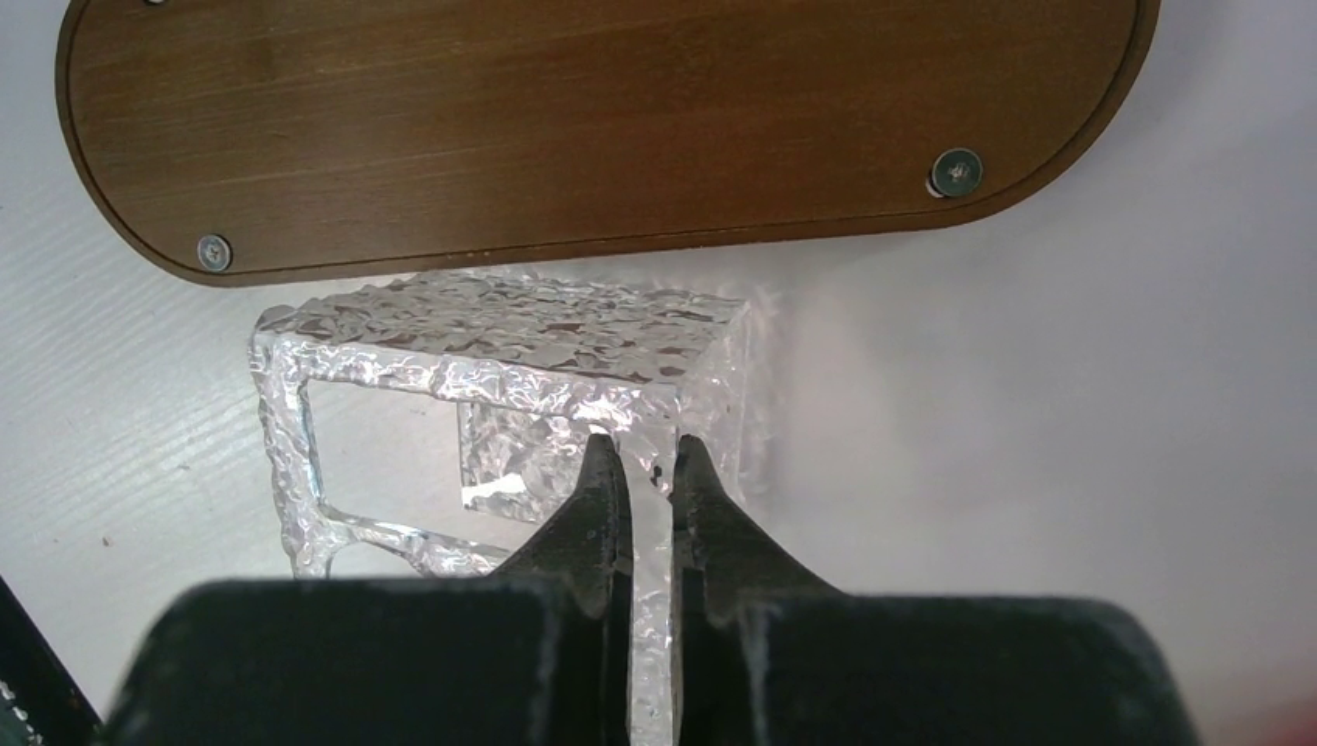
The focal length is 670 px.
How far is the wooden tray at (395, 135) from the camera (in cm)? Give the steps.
Real span ≈ 30.1 cm
Edges: (69, 142), (1089, 142)
Span in pixels = 1089 − 69 = 1020 px
Distance = focal length × real span ÷ span in pixels = 670 × 30.1 ÷ 1020 = 19.8 cm
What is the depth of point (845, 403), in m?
0.215
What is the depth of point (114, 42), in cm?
20.2
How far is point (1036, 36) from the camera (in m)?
0.157
